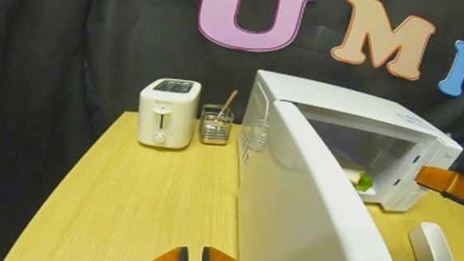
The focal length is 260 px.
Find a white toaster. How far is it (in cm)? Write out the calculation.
Location: (168, 101)
Endpoints: (138, 109), (196, 116)
Size in the image = √((196 - 138)² + (116 - 109)²) = 58 px
Physical size ≈ 14.0 cm
Distance = focal length · physical size / size in the image = 260 · 14.0 / 58 = 62.8 cm
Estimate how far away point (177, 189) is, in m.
0.525
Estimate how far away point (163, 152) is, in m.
0.657
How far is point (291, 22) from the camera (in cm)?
61.9
